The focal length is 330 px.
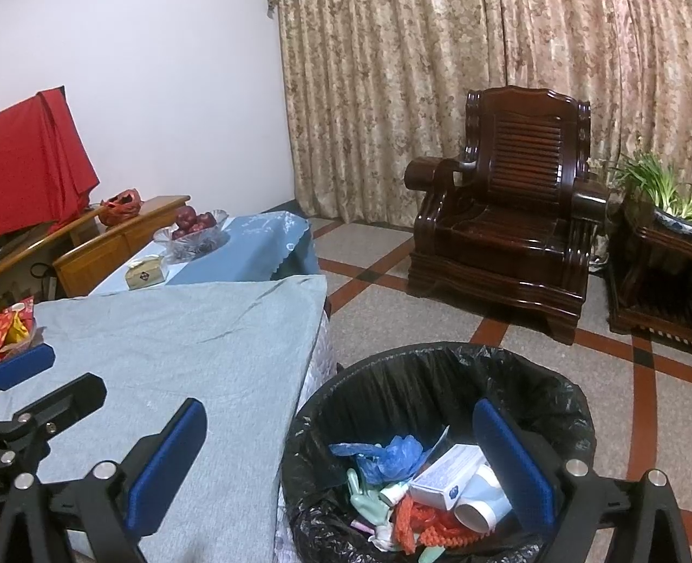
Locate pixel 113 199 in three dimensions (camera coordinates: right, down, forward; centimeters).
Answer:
(-121.2, -45.2, 139.9)

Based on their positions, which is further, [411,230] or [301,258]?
[411,230]

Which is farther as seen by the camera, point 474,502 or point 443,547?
point 443,547

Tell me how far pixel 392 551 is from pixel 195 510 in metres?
0.24

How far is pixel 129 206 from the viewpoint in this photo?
138.8 cm

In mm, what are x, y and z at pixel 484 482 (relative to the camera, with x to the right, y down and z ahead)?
(160, 226, 305)

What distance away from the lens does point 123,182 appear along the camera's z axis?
161.0cm

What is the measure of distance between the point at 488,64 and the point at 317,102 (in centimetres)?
133.7

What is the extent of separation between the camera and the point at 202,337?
57.4 centimetres

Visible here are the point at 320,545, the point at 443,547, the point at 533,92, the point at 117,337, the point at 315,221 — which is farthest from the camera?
the point at 315,221

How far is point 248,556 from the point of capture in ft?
0.75

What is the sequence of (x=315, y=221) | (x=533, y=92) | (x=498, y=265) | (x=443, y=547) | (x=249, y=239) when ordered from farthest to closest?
1. (x=315, y=221)
2. (x=533, y=92)
3. (x=498, y=265)
4. (x=249, y=239)
5. (x=443, y=547)

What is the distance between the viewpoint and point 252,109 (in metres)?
2.25

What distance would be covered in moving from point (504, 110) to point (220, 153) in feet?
6.10

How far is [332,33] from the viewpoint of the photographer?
1936 mm

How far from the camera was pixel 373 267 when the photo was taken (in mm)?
1857

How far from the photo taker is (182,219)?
941 mm

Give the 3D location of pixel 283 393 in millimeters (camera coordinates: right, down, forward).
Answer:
(-82, 146, 414)

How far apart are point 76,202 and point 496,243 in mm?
1812

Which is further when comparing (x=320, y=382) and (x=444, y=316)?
(x=444, y=316)

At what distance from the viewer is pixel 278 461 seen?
31.8cm

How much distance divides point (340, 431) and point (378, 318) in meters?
1.04

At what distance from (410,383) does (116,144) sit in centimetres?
203.1
